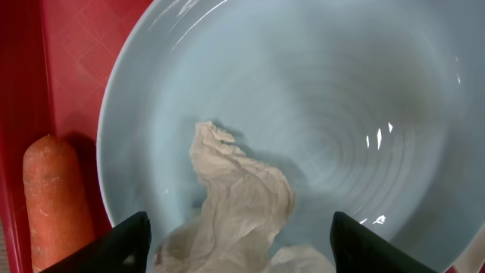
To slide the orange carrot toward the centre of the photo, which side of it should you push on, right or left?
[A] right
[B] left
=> [B] left
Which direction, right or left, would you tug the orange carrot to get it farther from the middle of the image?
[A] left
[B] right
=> [A] left
